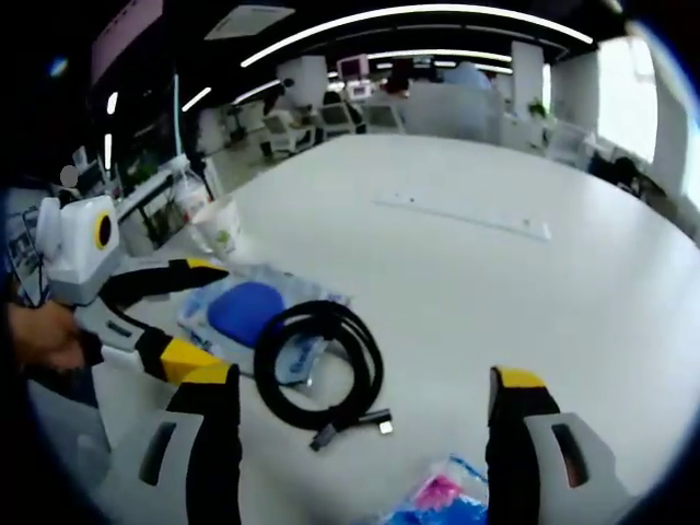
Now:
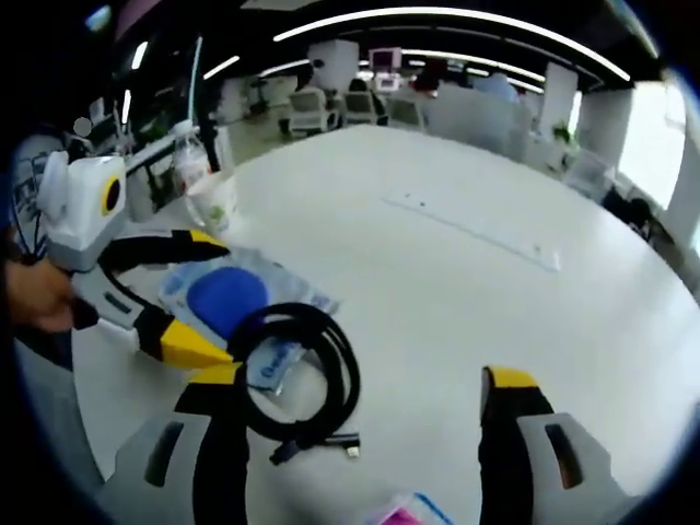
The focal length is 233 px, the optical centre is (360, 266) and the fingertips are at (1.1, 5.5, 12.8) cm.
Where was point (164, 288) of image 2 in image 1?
[183, 312]
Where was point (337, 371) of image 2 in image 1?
[360, 355]
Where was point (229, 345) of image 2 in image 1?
[255, 351]
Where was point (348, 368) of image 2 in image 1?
[369, 351]
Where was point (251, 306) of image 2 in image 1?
[269, 314]
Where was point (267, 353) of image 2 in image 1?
[293, 351]
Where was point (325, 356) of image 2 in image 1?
[347, 343]
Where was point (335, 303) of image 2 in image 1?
[347, 298]
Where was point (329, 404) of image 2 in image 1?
[357, 386]
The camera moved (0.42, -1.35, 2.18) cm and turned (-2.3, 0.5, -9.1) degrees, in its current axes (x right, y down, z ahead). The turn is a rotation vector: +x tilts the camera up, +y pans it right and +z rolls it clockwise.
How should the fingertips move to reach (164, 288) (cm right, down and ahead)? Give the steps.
In image 1: (183, 312)
Lens distortion: too large to triangulate
Estimated depth ~ 20.8 cm
Right of the camera ~ -24.0 cm
Down from the camera ~ 2.6 cm
Offset = (right, down, depth) - fingertips = (-24.0, 2.6, 20.8) - (1.1, 5.5, 12.8) = (-25.1, -2.9, 8.0) cm
Between the fingers? no
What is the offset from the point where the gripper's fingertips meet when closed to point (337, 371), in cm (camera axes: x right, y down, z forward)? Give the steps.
In image 1: (360, 355)
Lens distortion: too large to triangulate
Estimated depth ~ 14.8 cm
Right of the camera ~ -1.6 cm
Down from the camera ~ 7.2 cm
Offset = (right, down, depth) - fingertips = (-1.6, 7.2, 14.8) - (1.1, 5.5, 12.8) = (-2.7, 1.7, 2.0) cm
Between the fingers? no
